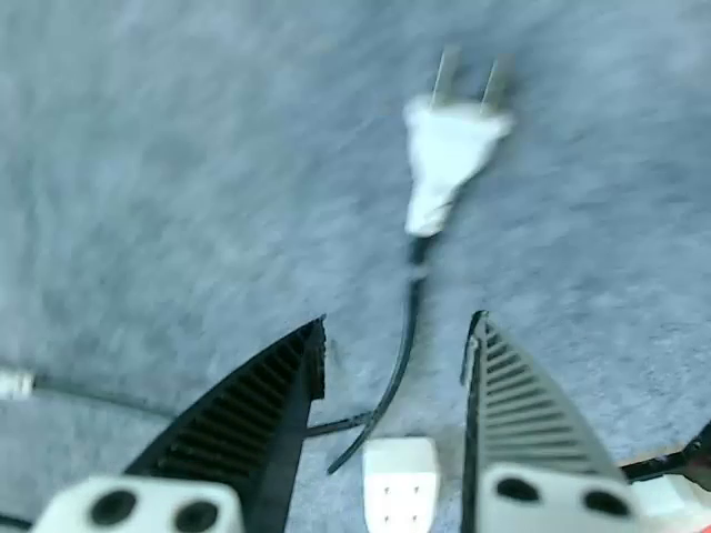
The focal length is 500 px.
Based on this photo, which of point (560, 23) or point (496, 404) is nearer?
point (496, 404)

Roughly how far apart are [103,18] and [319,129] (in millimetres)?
57

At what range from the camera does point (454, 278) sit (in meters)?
0.17

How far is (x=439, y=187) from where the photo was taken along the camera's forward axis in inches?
5.83

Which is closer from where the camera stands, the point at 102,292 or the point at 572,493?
the point at 572,493

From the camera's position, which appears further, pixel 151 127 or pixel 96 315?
pixel 96 315

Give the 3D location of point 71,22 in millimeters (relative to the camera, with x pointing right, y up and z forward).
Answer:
(-67, 59, 120)

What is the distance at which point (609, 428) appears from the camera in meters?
0.22

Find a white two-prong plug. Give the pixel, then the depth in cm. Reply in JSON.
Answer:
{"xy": [450, 148], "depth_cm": 14.1}

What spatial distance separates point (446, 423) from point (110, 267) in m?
0.14

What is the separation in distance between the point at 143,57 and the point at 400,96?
66 mm

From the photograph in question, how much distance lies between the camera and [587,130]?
0.470ft

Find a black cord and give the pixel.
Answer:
(408, 350)

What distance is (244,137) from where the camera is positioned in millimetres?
138

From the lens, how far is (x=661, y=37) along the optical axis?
0.13m

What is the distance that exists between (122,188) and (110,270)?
0.100 feet

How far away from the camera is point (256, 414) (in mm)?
97

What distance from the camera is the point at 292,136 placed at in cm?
13.9

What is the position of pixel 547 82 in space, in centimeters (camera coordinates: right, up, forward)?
(5.2, 5.0, 13.6)
